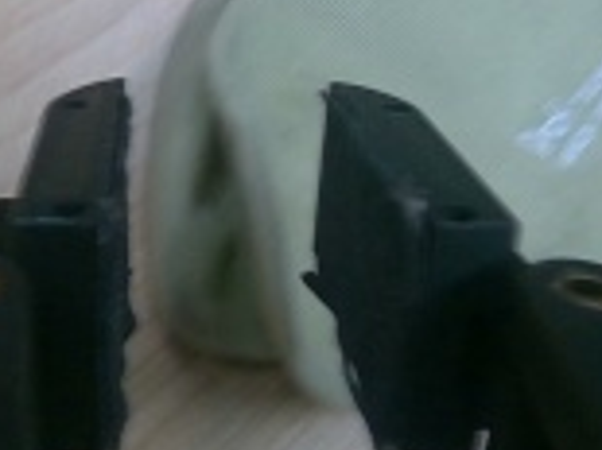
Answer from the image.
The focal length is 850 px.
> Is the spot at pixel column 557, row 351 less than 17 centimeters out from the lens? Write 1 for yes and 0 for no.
1
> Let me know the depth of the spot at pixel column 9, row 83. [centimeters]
14.0 centimeters.
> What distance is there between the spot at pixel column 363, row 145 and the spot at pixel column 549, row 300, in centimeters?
2.6 centimeters.
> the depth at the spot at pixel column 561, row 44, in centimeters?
17.3 centimeters.
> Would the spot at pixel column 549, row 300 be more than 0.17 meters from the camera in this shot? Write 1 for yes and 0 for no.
0
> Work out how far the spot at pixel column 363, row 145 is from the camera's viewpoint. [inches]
3.6 inches.
